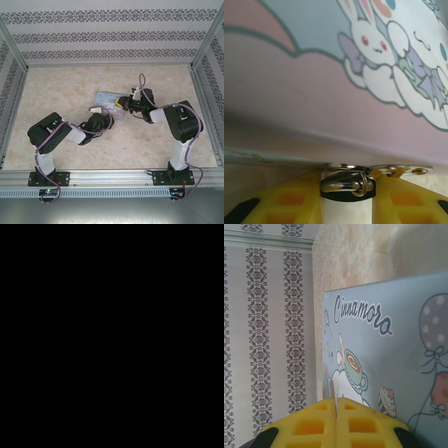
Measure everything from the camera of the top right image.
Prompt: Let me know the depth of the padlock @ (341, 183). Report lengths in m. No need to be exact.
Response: 0.07 metres

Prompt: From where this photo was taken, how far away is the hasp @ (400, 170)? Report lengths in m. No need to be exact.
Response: 0.07 metres

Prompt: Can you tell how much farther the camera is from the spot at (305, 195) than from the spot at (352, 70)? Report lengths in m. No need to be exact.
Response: 0.02 metres

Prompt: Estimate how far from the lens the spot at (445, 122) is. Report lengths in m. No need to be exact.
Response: 0.07 metres

